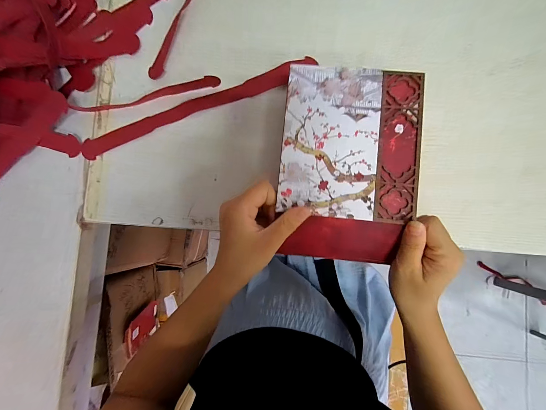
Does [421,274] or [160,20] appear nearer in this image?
[421,274]

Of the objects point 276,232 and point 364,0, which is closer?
point 276,232

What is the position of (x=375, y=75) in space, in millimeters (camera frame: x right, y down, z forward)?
(100, -127, 228)

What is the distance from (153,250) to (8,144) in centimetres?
41.8

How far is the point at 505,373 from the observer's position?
91.9 cm

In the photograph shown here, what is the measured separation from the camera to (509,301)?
923 mm

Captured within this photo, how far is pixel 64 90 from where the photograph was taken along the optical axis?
30.7cm

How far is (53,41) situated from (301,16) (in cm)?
30.7

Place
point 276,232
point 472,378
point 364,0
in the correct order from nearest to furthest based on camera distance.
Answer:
1. point 276,232
2. point 364,0
3. point 472,378

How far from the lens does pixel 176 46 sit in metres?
0.306

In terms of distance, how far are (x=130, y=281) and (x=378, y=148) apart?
67.8cm

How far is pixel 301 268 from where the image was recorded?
0.417 meters

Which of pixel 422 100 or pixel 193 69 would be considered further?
pixel 193 69

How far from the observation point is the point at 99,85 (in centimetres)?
30.8

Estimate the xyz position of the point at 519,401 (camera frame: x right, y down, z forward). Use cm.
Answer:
(95.8, 76.4, 90.4)

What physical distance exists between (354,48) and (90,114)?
34.9 cm

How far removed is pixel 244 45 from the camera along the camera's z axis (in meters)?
0.302

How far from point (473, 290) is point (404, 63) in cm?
103.7

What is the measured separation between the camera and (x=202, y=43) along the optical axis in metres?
0.305

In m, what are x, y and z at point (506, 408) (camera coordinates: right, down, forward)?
(0.905, 0.786, 0.901)

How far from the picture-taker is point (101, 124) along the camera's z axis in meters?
0.306

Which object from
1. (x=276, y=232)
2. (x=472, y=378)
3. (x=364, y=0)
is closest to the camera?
(x=276, y=232)

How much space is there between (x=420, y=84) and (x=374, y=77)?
43mm
